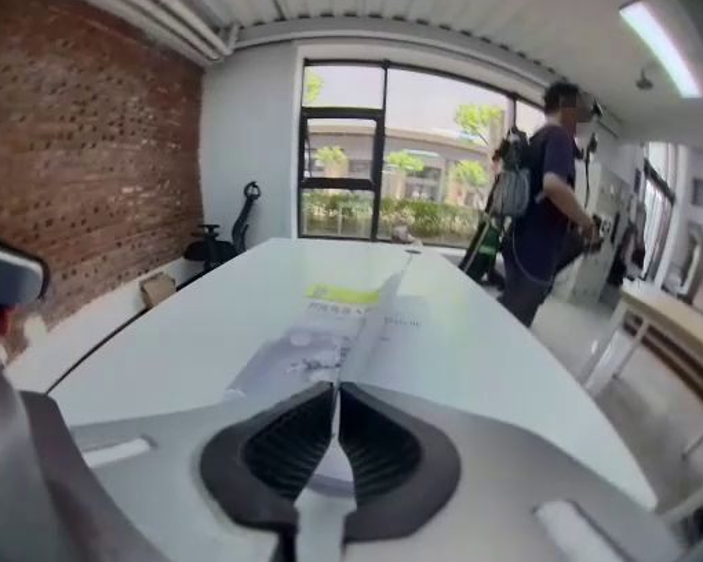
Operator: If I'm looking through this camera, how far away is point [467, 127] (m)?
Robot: approx. 2.04 metres
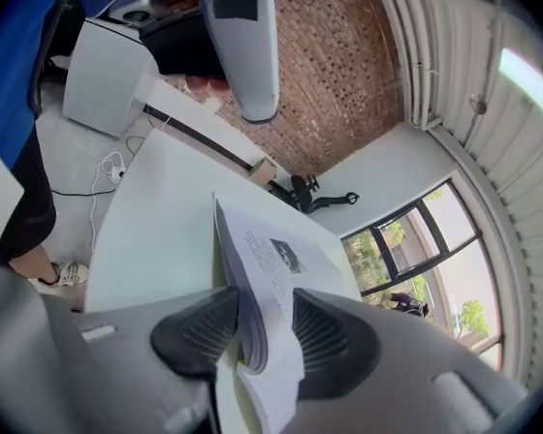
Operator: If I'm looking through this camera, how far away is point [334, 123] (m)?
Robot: approx. 1.71 metres
